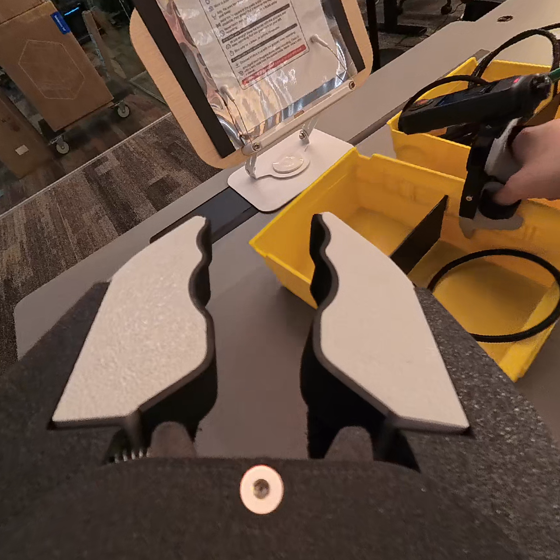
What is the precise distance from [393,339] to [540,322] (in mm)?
348

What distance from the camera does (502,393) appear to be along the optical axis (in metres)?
0.072

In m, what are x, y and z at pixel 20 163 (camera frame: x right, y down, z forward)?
(-2.121, -0.966, 2.685)

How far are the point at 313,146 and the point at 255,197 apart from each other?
0.553 feet

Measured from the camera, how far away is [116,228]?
6.427ft

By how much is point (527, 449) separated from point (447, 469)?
0.015 meters

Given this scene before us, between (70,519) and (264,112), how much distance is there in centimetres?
53.2

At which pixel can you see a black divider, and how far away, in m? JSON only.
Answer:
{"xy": [424, 240], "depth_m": 0.459}

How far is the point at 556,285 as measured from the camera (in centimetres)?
36.6

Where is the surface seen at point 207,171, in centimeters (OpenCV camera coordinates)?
(-44.5, -66.9, 204.6)

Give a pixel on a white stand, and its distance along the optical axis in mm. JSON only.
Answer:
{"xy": [267, 188], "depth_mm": 651}

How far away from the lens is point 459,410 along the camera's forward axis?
0.068m

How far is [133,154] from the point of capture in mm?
2444

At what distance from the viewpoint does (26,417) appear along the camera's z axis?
63mm

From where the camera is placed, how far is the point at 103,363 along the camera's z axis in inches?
2.83

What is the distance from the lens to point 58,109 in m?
2.502
